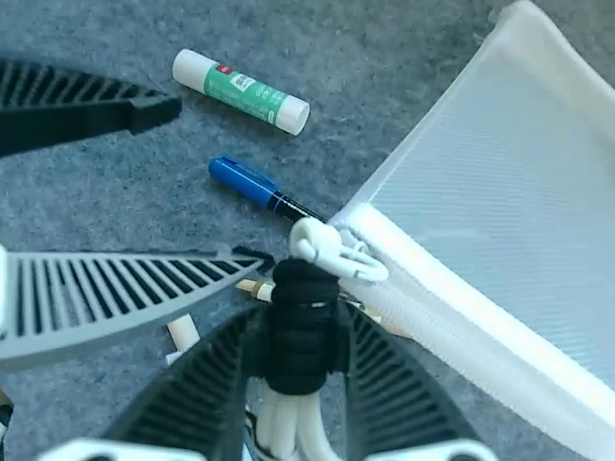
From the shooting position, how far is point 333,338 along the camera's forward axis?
0.115 meters

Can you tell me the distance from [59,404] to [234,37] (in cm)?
22.8

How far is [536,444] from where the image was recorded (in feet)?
0.727

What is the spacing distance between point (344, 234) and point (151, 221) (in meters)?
0.159

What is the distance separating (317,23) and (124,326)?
0.244 metres

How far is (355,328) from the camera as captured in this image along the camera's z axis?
11.4cm

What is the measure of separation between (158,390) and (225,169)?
7.07 inches

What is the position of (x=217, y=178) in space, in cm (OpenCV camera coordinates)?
(-5.0, -2.9, 25.8)

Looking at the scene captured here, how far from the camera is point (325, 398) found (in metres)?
0.229

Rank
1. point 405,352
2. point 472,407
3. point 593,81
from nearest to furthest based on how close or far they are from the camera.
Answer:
point 405,352
point 472,407
point 593,81

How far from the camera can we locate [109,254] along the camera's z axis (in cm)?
11.9

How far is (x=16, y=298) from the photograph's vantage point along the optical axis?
0.337 ft

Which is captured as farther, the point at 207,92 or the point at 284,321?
the point at 207,92

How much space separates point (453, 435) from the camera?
80 mm

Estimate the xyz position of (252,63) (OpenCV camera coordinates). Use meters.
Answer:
(-0.034, -0.103, 0.283)

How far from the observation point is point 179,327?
0.762 ft

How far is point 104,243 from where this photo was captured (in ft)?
0.832

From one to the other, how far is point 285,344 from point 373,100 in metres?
0.201

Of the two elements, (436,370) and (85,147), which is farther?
(85,147)

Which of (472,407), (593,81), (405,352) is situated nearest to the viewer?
(405,352)

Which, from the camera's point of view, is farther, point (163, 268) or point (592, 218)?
point (592, 218)

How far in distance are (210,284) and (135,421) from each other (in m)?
0.048

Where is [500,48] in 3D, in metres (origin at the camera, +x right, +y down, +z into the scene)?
(0.112, -0.107, 0.263)
